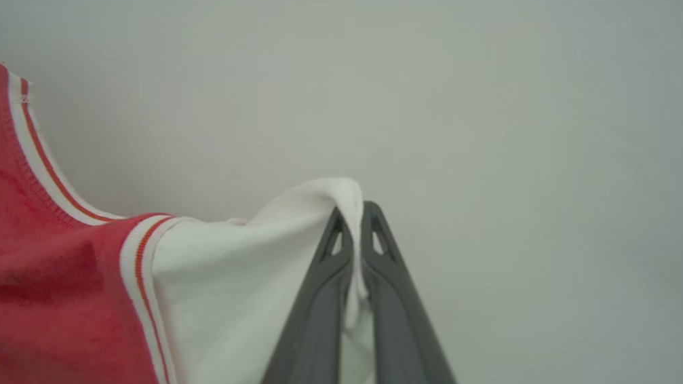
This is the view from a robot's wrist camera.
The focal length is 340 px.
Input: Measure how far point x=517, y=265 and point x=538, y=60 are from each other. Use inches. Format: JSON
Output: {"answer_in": 6.0}
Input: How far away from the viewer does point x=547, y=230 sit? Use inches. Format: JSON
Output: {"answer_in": 9.6}
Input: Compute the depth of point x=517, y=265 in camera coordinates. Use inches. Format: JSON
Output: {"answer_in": 9.9}
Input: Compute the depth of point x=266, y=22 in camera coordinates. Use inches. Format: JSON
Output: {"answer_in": 9.1}
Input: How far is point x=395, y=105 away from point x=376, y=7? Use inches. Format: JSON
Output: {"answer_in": 2.7}
